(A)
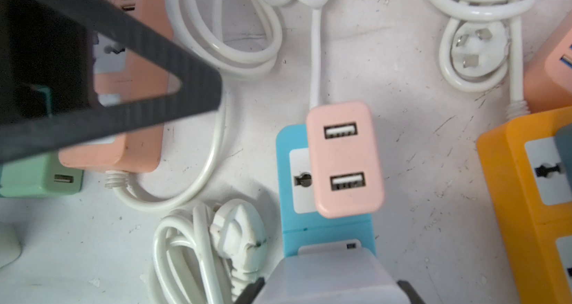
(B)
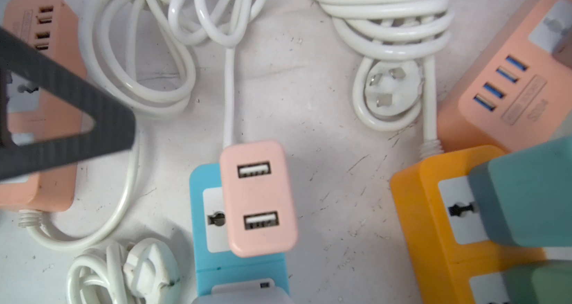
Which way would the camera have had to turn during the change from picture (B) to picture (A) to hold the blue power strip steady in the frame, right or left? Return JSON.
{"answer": "right"}
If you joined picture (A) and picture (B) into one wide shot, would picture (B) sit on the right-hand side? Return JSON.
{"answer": "yes"}
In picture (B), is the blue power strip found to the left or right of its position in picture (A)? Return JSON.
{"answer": "left"}
